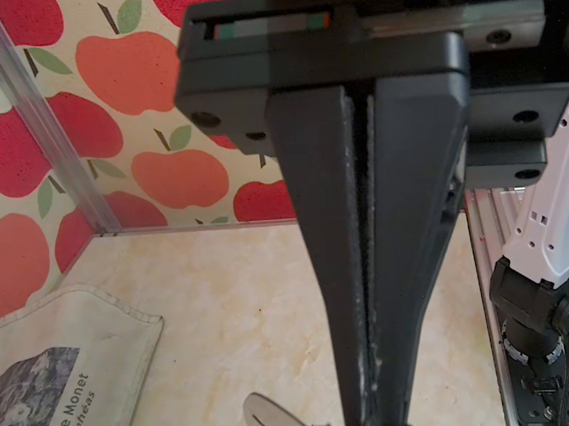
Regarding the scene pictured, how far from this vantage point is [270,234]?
0.802 metres

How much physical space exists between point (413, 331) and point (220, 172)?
0.783 m

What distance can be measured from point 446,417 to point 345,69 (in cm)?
50.1

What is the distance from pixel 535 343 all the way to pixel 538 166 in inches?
17.90

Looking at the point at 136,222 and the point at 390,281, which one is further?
the point at 136,222

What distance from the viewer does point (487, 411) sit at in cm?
48.6

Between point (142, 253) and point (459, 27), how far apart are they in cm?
81.7

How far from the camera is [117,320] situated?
681mm

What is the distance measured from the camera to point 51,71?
0.802 m

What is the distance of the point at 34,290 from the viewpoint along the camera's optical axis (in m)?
0.849

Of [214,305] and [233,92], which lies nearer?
[233,92]

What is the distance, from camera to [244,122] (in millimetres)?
121

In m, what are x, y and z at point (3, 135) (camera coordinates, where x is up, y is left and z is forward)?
(0.120, 0.444, 0.808)

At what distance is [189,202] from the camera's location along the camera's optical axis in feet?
3.036

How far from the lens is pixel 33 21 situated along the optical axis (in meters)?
0.752

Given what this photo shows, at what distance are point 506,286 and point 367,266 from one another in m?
0.418

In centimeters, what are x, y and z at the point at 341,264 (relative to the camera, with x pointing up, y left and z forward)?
(-1.1, -1.4, 9.9)

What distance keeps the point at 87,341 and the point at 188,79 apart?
23.09 inches

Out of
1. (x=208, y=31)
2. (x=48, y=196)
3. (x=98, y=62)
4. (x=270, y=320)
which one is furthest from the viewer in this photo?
(x=48, y=196)

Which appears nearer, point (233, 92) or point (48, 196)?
point (233, 92)

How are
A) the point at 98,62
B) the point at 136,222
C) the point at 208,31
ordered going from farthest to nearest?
the point at 136,222, the point at 98,62, the point at 208,31

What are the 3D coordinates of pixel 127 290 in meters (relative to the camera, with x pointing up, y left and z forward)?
(-0.118, 0.249, 0.794)

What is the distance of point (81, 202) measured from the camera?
940 millimetres
